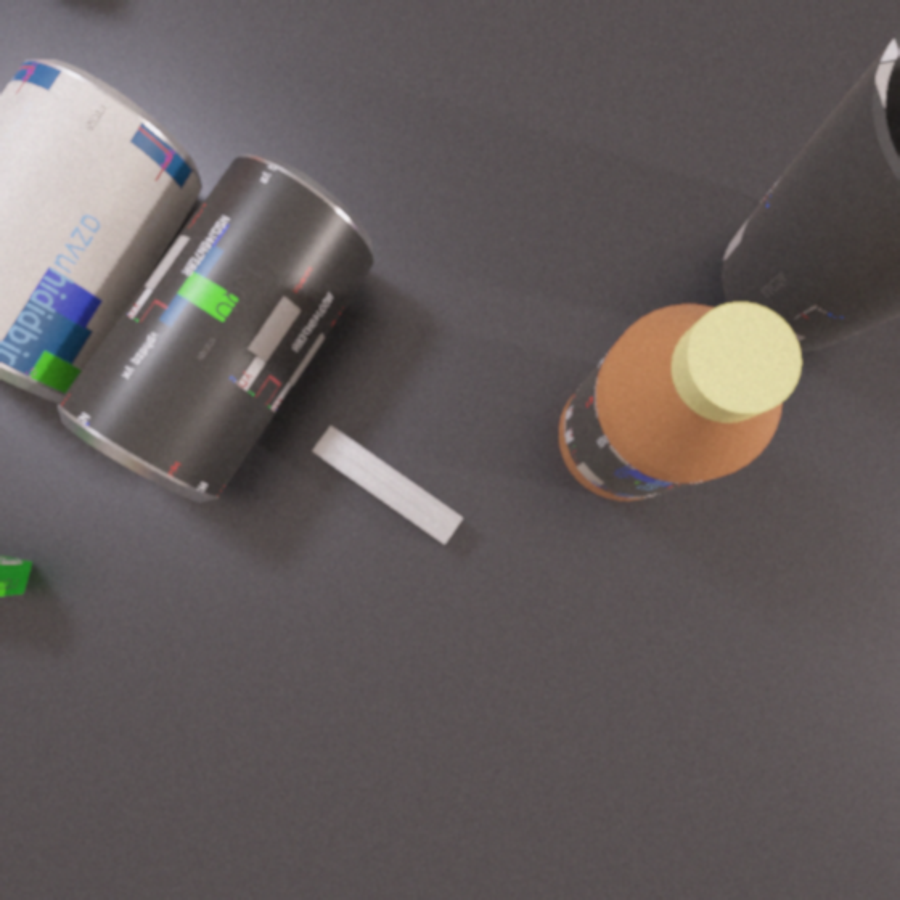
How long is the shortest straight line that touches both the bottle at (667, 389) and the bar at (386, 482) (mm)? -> 51 mm
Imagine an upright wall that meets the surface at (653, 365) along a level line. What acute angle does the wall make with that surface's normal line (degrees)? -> 59°
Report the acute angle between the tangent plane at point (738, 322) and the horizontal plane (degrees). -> 0°
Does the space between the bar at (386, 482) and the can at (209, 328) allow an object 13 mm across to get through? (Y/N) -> Y
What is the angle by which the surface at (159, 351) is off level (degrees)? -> 2°
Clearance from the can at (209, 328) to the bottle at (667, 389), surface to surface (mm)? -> 97 mm
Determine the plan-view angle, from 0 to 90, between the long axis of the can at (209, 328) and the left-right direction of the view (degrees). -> 58°
